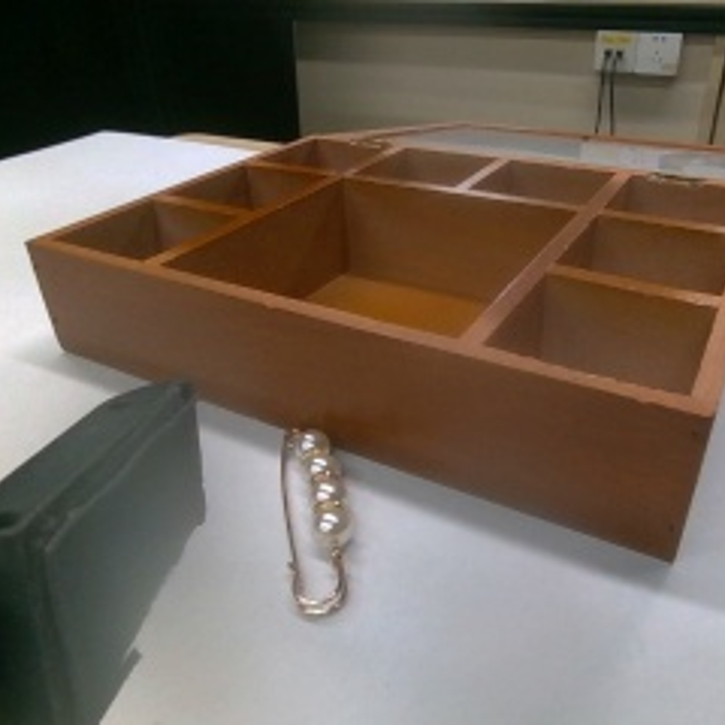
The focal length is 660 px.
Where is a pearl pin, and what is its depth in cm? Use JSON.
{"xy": [318, 518], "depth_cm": 19.6}
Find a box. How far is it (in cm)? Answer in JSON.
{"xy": [400, 409], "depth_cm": 20.2}
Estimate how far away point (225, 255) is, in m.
0.265
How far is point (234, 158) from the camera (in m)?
0.550
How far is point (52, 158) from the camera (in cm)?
56.1
